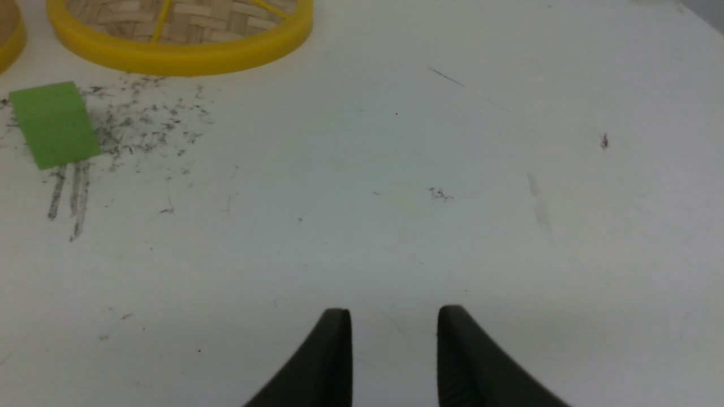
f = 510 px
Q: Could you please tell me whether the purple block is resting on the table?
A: The block on the table is green, not purple.
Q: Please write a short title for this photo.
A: Gripper above a scuffed white table
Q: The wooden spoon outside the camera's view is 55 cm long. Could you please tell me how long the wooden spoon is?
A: The wooden spoon is 55 cm long.
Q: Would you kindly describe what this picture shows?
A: A dark two-fingered gripper is over a scuffed white surface, with a green block and partly visible round woven items with yellow rims near the top left.
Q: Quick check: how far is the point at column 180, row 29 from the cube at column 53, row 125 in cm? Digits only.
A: 14.1
